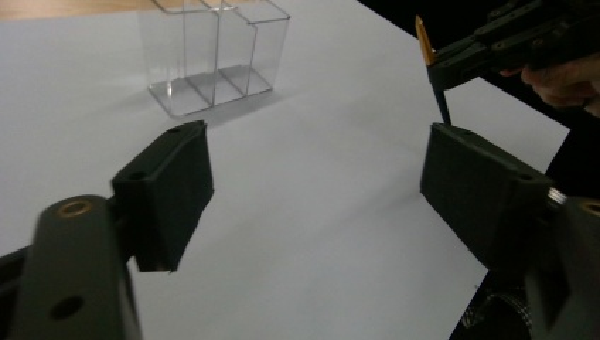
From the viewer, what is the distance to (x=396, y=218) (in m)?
0.279

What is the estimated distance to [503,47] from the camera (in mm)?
218

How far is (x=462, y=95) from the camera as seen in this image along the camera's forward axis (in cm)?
48.0

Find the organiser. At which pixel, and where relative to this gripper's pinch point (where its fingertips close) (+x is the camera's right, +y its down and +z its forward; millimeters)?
[214, 58], offset (-81, -94, 165)

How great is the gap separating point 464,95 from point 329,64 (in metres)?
0.225

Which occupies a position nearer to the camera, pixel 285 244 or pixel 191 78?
pixel 285 244

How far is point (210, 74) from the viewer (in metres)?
0.281

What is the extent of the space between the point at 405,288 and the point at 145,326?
0.591ft

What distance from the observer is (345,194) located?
0.283 m

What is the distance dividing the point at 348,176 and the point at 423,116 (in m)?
0.178

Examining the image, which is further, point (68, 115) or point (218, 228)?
point (68, 115)

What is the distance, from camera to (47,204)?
8.22 inches

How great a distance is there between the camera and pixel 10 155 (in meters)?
0.226

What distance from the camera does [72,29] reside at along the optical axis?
348 millimetres

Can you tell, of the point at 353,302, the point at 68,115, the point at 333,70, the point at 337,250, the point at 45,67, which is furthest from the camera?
the point at 333,70

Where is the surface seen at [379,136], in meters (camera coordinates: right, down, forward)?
(0.092, -0.039, 0.356)

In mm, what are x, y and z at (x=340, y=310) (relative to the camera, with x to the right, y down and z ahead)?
(28, 97, 211)

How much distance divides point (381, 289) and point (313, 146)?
0.150 metres
